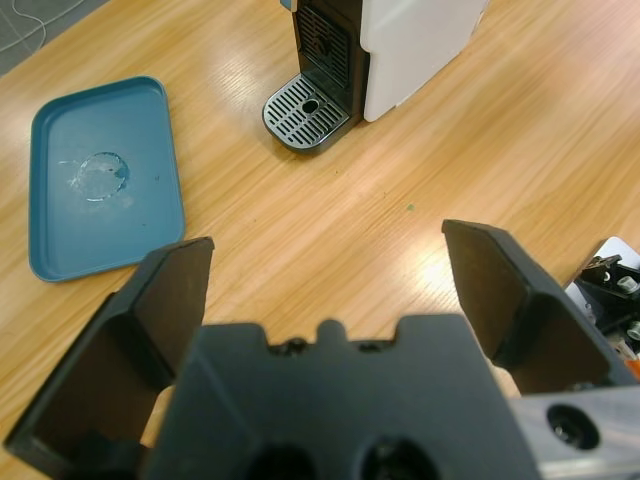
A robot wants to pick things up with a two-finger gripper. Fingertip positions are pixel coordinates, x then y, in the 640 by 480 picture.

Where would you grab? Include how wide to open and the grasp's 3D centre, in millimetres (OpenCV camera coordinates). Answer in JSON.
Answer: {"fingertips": [[26, 195], [49, 188]], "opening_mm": 29, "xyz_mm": [-339, -79, 341]}

